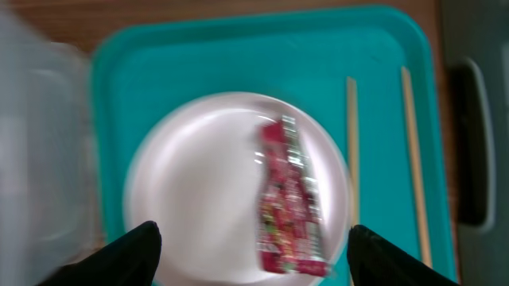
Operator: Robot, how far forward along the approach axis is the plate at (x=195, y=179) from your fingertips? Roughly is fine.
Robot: Around 13 cm
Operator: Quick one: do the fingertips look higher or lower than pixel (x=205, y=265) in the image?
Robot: Higher
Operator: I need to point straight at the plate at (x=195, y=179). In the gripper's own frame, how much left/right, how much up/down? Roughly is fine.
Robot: 5 cm left, then 6 cm down
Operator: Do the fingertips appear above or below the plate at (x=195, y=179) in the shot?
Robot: Below
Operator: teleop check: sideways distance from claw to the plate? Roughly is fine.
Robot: 5 cm left
